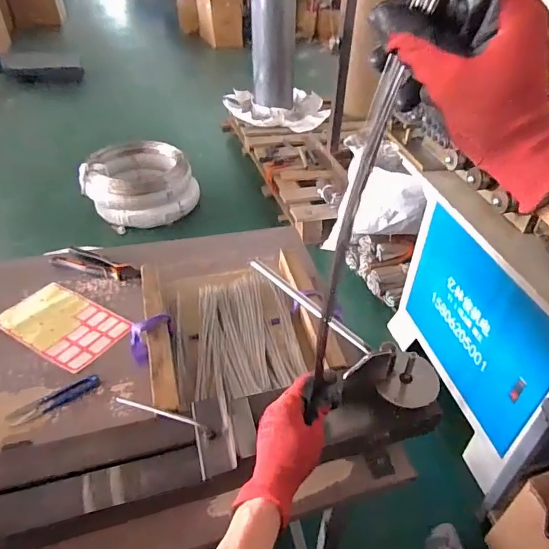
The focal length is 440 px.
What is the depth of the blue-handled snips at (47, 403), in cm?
63.7
